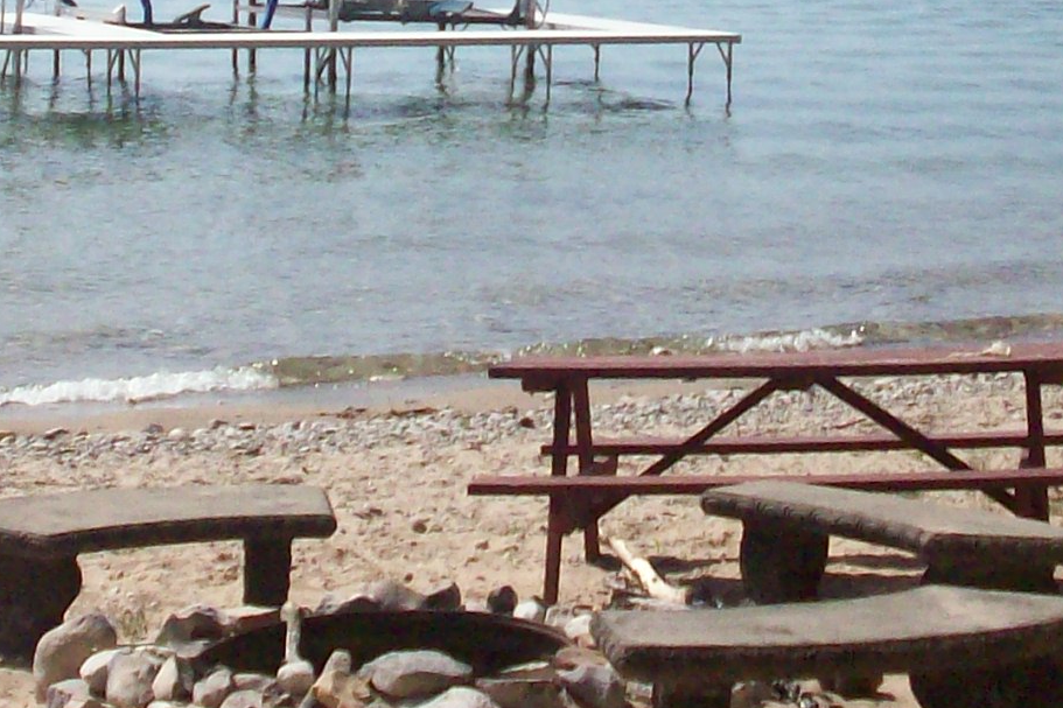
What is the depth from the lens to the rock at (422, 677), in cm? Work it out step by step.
Edge pixels: (364, 680), (472, 670)
True span across the line of sight ≈ 26.9 cm
Apparent span = sqrt((472 - 364)^2 + (680 - 670)^2) = 108 px
Focal length ≈ 3230 px
Depth = focal length * true span / apparent span = 3230 * 26.9 / 108 = 804.5 cm
